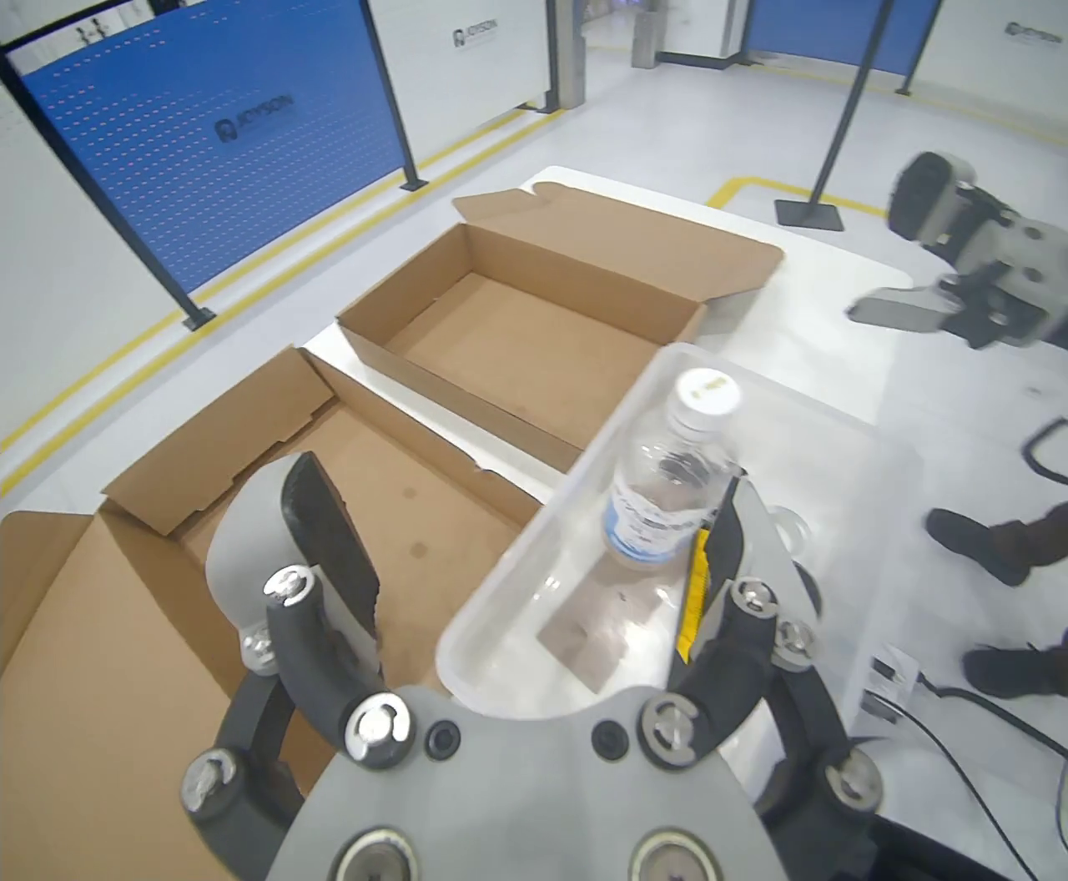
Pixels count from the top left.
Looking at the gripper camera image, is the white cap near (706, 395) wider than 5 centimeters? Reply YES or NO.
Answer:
NO.
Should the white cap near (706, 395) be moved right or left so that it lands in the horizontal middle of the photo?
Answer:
left
